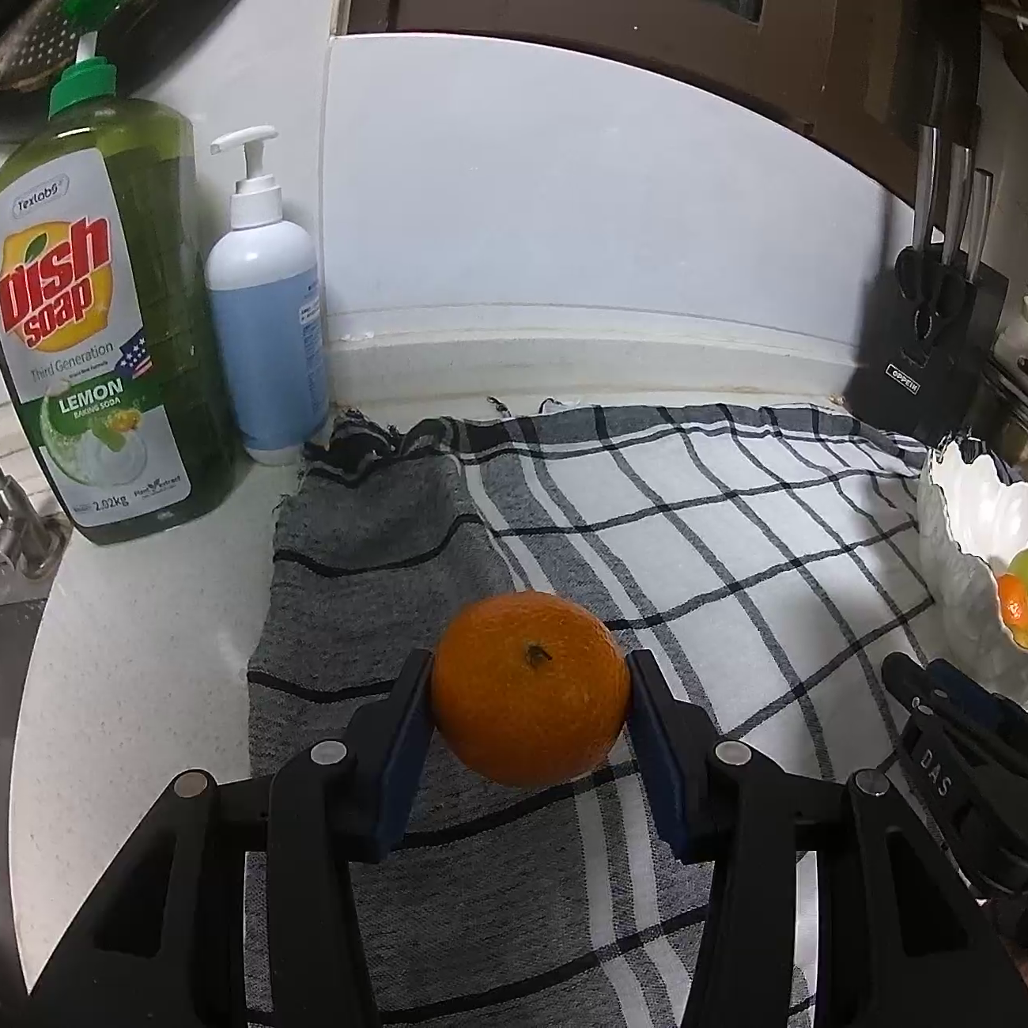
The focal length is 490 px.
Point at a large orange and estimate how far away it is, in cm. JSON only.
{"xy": [528, 683], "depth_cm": 9.3}
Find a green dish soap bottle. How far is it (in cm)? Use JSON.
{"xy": [141, 429], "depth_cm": 16.6}
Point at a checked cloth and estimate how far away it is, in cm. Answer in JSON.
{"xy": [743, 544], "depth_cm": 25.5}
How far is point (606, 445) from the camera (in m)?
0.303
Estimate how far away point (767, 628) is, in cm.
21.5
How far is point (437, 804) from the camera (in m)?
0.143
